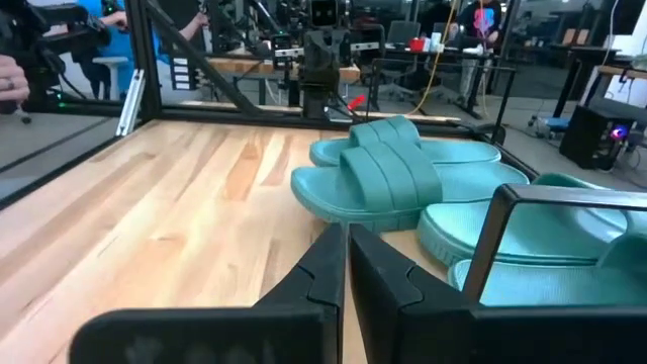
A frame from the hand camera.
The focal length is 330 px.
<question>For the point at (341, 24) and the point at (132, 206), which is farther from the camera?</question>
<answer>The point at (341, 24) is deeper.</answer>
<question>Checking: how far is the point at (472, 101) from my camera right now (inches)?</question>
<answer>Maybe 176.6 inches.</answer>
<question>Tell me the distance from the viewpoint to the point at (536, 32). Answer in inches.</question>
<answer>158.3 inches, roughly.</answer>
<question>quick check: the point at (33, 238) or the point at (594, 98) closer to cam?</question>
<answer>The point at (33, 238) is closer.</answer>
<question>What is the depth value of the point at (362, 138) (inches)?</question>
<answer>It's 16.0 inches away.</answer>
<question>what's the real distance the point at (594, 98) to the point at (536, 32)
Answer in inches.</question>
<answer>That's roughly 48.5 inches.</answer>
<question>In three-dimensional space, how far apart are the point at (341, 24) and the point at (472, 101) (inches)?</question>
<answer>Best guess: 177.9 inches.</answer>
